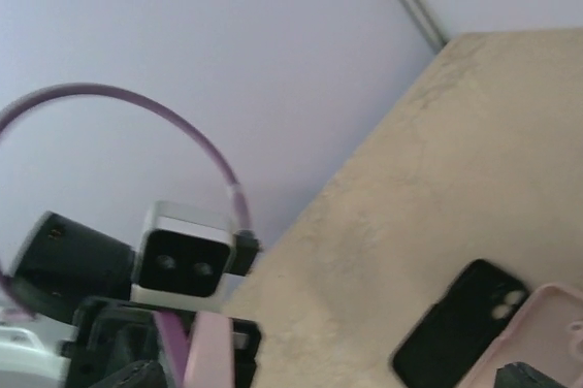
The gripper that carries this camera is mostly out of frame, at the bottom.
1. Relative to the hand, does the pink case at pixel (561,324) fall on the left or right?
Right.
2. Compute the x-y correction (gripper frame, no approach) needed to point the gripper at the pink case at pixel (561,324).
Right 19.3 centimeters / down 13.5 centimeters.
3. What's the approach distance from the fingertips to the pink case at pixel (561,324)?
~20.3 centimeters.
